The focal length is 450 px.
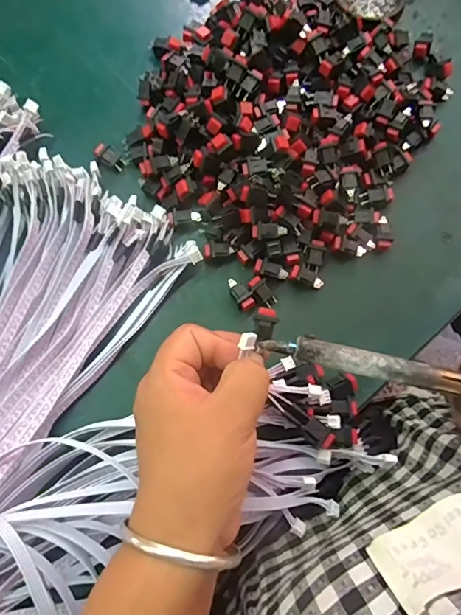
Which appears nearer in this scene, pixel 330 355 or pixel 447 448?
pixel 330 355

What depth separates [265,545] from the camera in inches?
11.74

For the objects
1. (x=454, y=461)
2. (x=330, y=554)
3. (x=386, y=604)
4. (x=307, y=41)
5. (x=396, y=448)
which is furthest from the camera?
(x=307, y=41)

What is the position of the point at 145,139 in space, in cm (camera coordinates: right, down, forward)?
(-6.8, -13.4, 35.6)

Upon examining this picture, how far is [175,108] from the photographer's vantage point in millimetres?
348

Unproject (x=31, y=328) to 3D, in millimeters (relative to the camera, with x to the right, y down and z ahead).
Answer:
(-138, 14, 310)

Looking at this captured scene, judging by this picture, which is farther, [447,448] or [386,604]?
[447,448]

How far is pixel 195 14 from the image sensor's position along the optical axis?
0.390m

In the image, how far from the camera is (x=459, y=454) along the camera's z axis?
0.254 metres

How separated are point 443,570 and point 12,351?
0.278m

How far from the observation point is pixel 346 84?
355 mm

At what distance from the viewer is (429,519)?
8.17 inches

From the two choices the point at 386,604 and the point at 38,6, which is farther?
the point at 38,6

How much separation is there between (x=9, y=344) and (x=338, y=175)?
268mm

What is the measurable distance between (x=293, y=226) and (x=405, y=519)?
0.664 ft

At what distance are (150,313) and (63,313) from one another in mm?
60

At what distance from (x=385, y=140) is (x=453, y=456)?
24.2 centimetres

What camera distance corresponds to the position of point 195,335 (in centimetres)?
24.2

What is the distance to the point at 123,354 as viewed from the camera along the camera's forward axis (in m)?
0.327

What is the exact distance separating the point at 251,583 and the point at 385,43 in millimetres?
414

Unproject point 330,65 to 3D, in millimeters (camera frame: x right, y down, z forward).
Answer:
(79, -191, 352)

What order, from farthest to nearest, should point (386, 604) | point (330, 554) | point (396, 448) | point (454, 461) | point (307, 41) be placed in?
point (307, 41), point (396, 448), point (454, 461), point (330, 554), point (386, 604)

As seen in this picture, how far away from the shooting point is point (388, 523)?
0.728 ft
